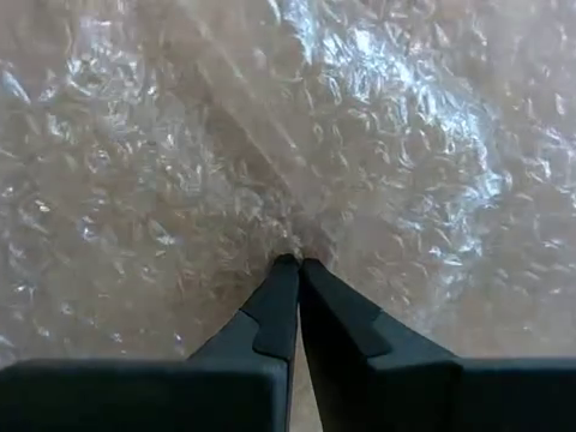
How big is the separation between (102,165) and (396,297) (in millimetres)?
88

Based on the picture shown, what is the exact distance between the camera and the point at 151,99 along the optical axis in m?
0.094

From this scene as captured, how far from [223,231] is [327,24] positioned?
0.060 metres

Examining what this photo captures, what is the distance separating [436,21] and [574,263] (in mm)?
87

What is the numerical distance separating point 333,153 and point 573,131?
0.255 feet

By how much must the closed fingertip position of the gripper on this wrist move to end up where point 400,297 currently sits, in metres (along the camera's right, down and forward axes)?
(0.027, 0.005, 0.005)

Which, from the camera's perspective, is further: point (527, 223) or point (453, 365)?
point (527, 223)

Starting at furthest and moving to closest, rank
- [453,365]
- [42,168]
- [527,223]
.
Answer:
[527,223]
[42,168]
[453,365]

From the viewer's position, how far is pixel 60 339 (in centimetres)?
9.3

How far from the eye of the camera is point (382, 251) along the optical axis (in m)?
0.112

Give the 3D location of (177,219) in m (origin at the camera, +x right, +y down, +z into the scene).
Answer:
(-0.028, 0.001, 0.098)

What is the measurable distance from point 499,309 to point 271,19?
0.110 m

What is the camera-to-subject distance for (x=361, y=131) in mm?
107

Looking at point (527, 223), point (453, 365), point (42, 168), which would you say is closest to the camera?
point (453, 365)

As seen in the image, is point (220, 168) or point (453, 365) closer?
point (453, 365)

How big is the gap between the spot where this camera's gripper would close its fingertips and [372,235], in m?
0.023

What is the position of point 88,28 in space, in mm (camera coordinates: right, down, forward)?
(-47, -44, 89)

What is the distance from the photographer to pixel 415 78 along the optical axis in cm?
11.1

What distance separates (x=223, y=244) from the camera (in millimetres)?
102

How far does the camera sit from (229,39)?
9.7 centimetres

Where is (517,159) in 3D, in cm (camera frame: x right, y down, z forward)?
(7.0, -1.7, 12.1)

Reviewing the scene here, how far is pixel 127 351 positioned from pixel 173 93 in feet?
0.218

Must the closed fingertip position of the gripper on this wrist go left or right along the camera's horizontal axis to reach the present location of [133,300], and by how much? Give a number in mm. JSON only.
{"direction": "left", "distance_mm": 45}

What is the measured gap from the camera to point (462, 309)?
0.123m

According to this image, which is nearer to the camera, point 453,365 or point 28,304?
point 453,365

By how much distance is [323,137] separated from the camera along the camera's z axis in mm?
105
